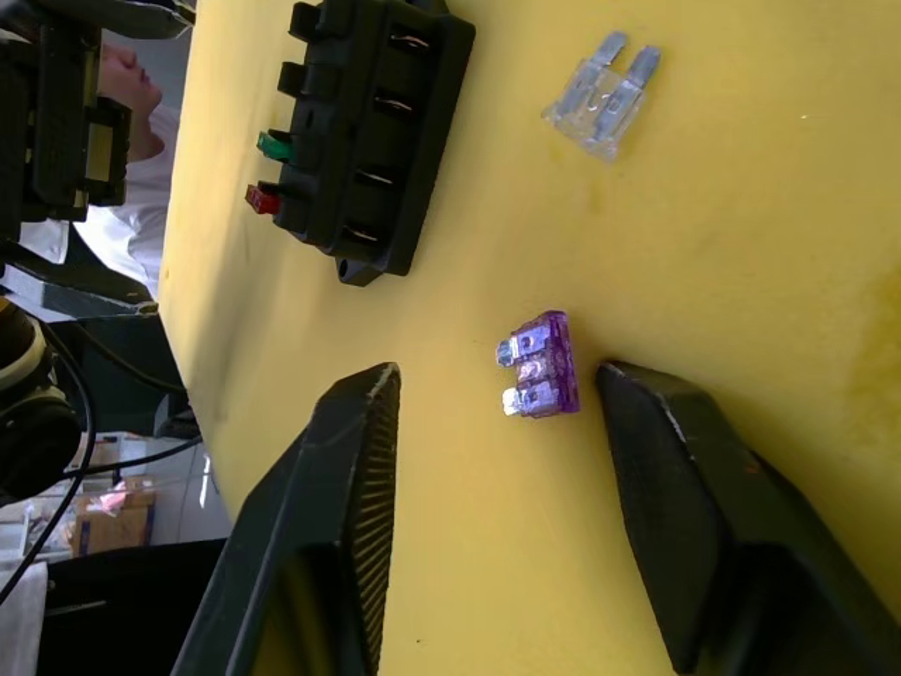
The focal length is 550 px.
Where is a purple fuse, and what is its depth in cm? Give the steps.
Location: (539, 351)
Edge pixels: (530, 321), (542, 416)
Size in pixels = sqrt((542 - 530)^2 + (416 - 321)^2) = 96 px
True size ≈ 1.8 cm
Distance from the camera = focal length * true size / size in pixels = 550 * 1.8 / 96 = 10.3 cm
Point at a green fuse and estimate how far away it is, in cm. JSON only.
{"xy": [273, 148], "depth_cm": 14.7}
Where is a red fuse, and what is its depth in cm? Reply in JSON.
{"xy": [263, 203], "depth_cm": 14.4}
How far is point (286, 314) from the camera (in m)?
0.223
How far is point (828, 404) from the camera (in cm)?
6.9
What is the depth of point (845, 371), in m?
0.068
